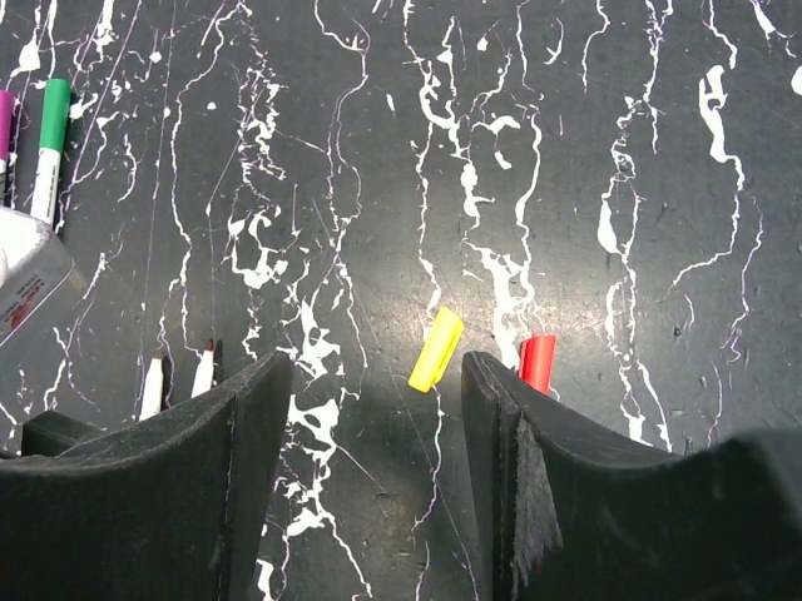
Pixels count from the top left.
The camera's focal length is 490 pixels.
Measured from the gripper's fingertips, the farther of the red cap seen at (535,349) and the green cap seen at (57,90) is the green cap.
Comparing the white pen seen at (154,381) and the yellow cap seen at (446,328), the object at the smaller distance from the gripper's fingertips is the yellow cap.
